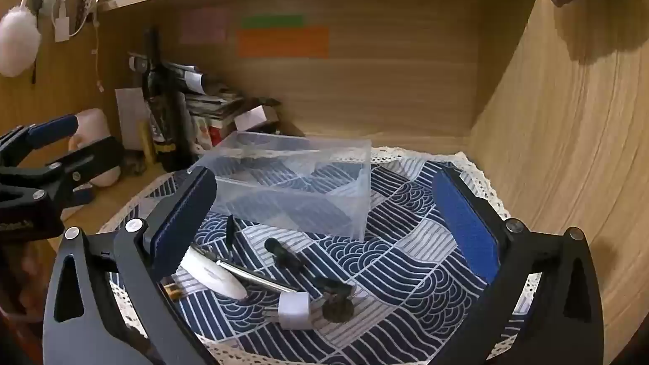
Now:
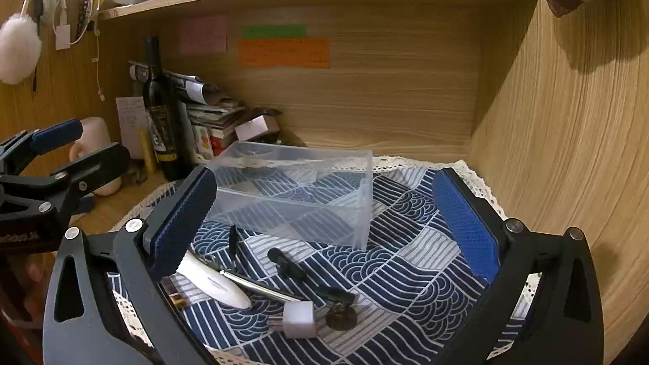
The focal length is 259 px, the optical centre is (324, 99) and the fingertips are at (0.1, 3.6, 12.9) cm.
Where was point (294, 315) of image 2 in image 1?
[290, 307]
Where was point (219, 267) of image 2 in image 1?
[216, 257]
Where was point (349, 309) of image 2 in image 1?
[346, 300]
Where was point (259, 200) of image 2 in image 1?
[258, 190]
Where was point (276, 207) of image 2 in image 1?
[274, 197]
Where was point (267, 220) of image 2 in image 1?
[265, 210]
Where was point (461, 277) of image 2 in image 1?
[459, 270]
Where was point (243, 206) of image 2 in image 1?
[242, 196]
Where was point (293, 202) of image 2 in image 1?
[291, 193]
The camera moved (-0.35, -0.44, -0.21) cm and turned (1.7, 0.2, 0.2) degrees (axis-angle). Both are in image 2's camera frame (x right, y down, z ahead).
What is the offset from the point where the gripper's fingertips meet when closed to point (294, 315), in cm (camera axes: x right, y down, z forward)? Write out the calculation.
Match in image 1: (290, 307)
Lens distortion: too large to triangulate
Estimated depth ≈ 17.5 cm
Right of the camera ≈ -2.8 cm
Down from the camera ≈ 20.0 cm
From the fingertips = (right, down, depth) - fingertips = (-2.8, 20.0, 17.5) - (0.1, 3.6, 12.9) = (-2.9, 16.4, 4.6) cm
Between the fingers? no
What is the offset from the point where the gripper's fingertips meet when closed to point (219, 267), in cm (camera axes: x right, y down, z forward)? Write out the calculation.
Match in image 1: (216, 257)
Lens distortion: too large to triangulate
Estimated depth ≈ 25.1 cm
Right of the camera ≈ -13.0 cm
Down from the camera ≈ 20.9 cm
From the fingertips = (right, down, depth) - fingertips = (-13.0, 20.9, 25.1) - (0.1, 3.6, 12.9) = (-13.1, 17.3, 12.2) cm
Between the fingers? no
